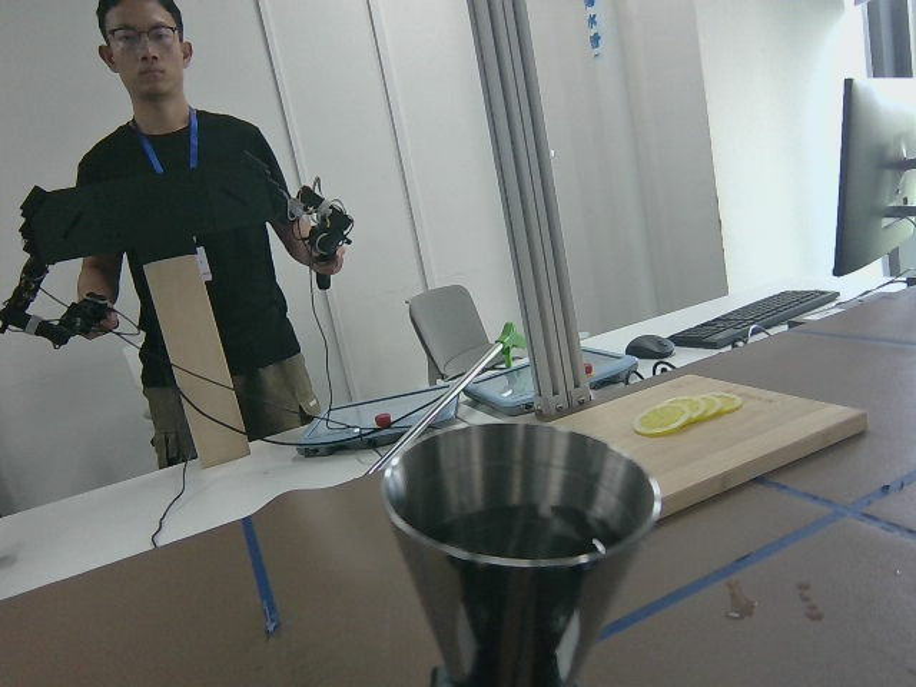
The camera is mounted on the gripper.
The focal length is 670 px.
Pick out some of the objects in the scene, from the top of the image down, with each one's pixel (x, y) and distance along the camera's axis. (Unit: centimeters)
aluminum extrusion post: [501, 33]; 73.8 cm
computer monitor: [876, 206]; 117.6 cm
wooden plank: [179, 295]; 122.0 cm
gray chair: [445, 319]; 227.0 cm
black keyboard: [722, 331]; 140.2 cm
black computer mouse: [649, 347]; 138.2 cm
blue gray tray: [510, 391]; 124.6 cm
lemon slice: [730, 402]; 69.1 cm
lemon slice: [693, 402]; 69.3 cm
lemon slice: [712, 405]; 68.2 cm
lemon slice: [661, 418]; 67.7 cm
blue gray tray: [349, 427]; 121.4 cm
wooden cutting board: [772, 430]; 61.2 cm

